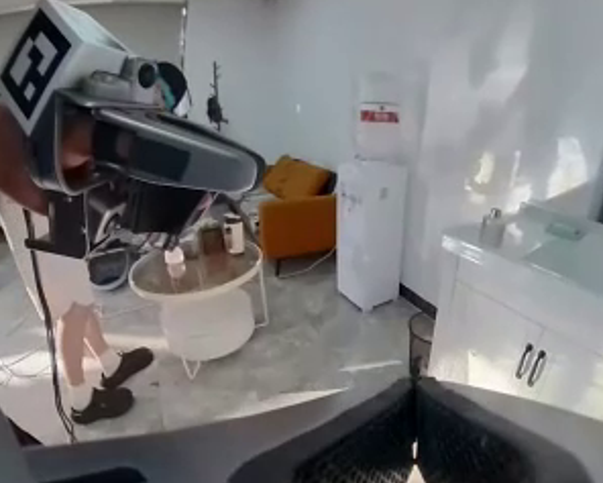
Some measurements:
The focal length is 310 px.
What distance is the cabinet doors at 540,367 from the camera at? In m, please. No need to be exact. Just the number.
0.57
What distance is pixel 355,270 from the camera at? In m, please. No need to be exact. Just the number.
1.81
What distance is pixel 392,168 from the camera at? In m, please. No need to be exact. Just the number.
1.56
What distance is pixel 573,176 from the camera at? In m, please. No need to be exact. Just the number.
0.75
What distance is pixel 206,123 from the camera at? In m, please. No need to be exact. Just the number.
4.03
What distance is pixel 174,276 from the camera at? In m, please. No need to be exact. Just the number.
1.47
